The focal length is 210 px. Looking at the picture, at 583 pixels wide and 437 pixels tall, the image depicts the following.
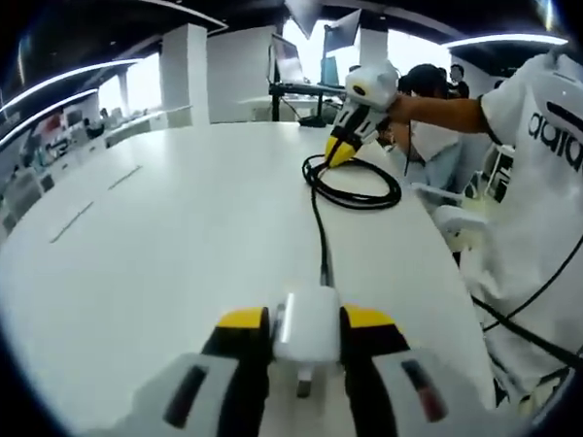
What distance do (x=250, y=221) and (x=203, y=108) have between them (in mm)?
4632

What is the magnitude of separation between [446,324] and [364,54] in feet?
16.73

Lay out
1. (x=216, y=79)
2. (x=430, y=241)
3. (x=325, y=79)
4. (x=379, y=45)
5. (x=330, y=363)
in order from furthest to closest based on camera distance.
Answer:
1. (x=216, y=79)
2. (x=379, y=45)
3. (x=325, y=79)
4. (x=430, y=241)
5. (x=330, y=363)

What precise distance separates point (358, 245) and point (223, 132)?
58.7 centimetres

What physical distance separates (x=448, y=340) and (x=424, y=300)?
4.5 centimetres

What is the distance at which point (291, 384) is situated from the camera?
0.10 meters

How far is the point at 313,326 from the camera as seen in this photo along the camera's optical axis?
9.0 centimetres

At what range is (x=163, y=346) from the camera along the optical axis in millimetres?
107

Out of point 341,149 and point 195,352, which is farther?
point 341,149

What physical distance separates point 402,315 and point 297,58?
1137 mm

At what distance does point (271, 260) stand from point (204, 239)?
3.11 inches

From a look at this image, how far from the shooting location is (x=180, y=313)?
134 mm

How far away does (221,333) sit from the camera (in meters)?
0.08

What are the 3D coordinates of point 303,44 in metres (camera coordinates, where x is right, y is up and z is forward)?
(0.199, 3.651, 3.137)

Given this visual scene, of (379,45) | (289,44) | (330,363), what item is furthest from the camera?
(379,45)

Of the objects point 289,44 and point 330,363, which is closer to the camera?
point 330,363

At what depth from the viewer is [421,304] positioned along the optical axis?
13.7 cm

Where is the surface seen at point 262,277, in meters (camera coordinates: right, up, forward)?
(-0.025, -0.050, 0.169)

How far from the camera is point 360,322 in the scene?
8.5 centimetres

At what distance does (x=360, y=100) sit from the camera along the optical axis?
28.6 centimetres

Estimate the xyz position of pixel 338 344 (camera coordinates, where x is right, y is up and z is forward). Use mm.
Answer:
(22, -60, 82)

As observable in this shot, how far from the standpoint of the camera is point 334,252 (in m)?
0.19
